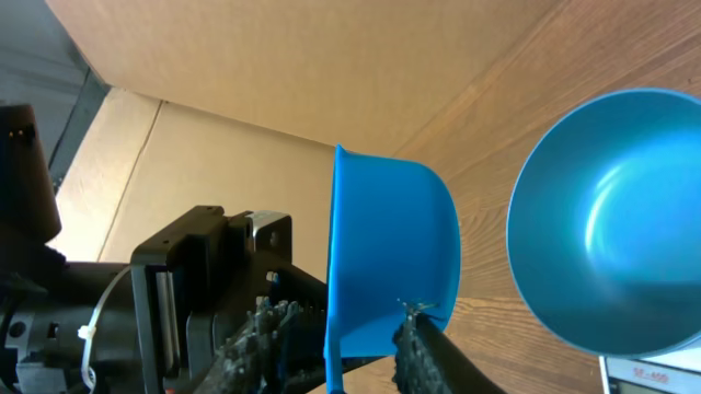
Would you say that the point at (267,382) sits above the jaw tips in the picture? No
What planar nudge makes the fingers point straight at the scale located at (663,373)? Right: 0.22 m, then down: 0.14 m
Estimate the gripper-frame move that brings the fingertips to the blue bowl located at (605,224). Right: 0.21 m, then down: 0.07 m, then forward: 0.18 m
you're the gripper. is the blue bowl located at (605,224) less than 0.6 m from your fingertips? Yes
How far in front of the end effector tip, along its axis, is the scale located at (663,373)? 0.10 m
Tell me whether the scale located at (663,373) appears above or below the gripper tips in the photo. Below
